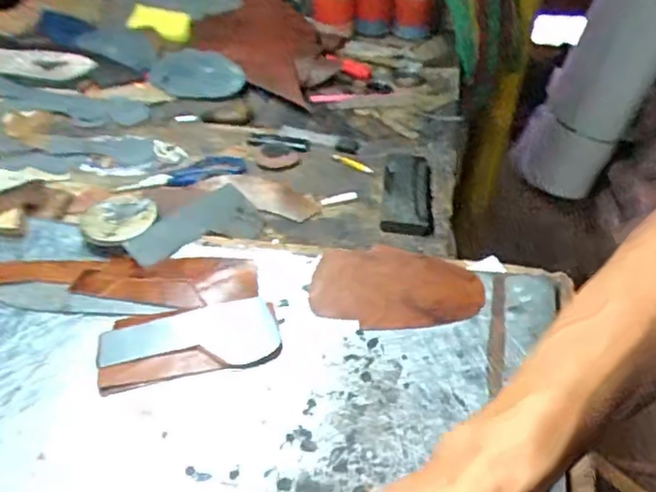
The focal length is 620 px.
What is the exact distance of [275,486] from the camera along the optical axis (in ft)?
1.39

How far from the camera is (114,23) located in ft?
3.63

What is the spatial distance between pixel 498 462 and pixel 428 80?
0.81 m

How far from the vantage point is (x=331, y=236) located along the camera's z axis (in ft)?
2.23

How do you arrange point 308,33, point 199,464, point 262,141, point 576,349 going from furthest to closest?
point 308,33 > point 262,141 > point 199,464 > point 576,349

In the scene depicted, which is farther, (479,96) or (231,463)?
(479,96)

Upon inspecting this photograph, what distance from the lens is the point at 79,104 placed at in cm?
88.9

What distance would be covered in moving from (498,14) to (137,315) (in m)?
0.91

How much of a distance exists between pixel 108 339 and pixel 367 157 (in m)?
0.40

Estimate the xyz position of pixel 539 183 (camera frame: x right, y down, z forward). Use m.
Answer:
(0.785, -0.231, 2.299)

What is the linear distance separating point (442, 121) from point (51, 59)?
0.61m

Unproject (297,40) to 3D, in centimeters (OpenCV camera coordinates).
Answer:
(-4.9, -32.9, 99.3)

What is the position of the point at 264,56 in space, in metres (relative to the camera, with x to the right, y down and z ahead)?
(-0.101, -0.300, 0.984)

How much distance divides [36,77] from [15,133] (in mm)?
148

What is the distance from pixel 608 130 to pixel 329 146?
171.0cm

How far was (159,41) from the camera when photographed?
106.6cm

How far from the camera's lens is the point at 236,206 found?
0.67 metres

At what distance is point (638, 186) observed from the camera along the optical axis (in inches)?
72.83

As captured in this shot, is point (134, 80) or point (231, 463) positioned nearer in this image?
point (231, 463)

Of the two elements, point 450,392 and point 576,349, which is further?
point 450,392

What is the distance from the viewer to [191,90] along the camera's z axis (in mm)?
957

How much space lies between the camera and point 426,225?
66.0cm

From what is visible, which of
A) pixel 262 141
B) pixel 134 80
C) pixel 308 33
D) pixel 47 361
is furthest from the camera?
pixel 308 33
